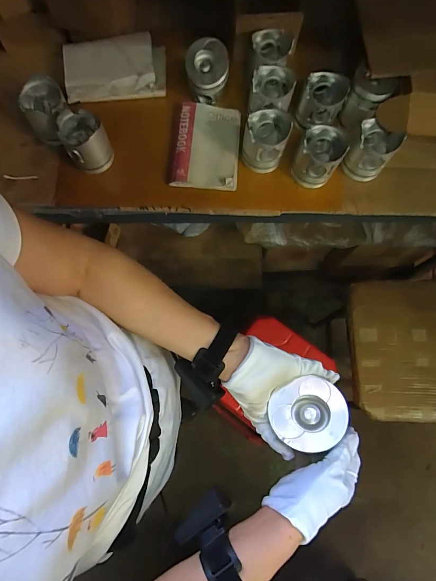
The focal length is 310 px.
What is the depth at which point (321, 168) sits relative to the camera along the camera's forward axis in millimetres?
663

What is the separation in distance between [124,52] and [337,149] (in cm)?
52.1

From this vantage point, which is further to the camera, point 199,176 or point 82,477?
point 199,176

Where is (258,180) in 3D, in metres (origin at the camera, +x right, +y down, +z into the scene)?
(0.089, -0.237, 0.731)

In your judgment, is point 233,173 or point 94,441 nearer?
point 94,441

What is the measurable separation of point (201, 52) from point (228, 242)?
566 mm

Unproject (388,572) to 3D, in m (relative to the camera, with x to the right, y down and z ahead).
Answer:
(0.600, 1.003, 1.005)

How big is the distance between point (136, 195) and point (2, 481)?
0.623 m

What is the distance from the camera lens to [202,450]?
44.83 inches

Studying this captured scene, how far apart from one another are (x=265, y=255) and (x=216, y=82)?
59.5 centimetres

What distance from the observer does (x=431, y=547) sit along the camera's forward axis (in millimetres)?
1059

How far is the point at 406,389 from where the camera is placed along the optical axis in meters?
0.799

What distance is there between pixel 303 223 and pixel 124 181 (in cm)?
49.5

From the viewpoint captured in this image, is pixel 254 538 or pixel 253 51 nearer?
pixel 254 538

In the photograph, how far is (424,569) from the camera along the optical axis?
102.6cm

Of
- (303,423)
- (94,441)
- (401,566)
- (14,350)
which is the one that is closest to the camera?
(14,350)

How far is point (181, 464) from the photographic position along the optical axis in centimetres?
112.0

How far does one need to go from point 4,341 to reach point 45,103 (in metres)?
0.734

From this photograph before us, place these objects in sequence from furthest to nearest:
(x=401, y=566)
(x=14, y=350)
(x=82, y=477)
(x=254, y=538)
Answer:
(x=401, y=566)
(x=254, y=538)
(x=82, y=477)
(x=14, y=350)

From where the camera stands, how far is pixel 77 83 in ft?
2.412

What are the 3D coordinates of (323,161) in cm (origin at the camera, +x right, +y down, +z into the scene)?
(20.6, -24.7, 65.7)

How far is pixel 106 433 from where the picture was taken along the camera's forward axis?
9.20 inches

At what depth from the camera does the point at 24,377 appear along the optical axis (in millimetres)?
172
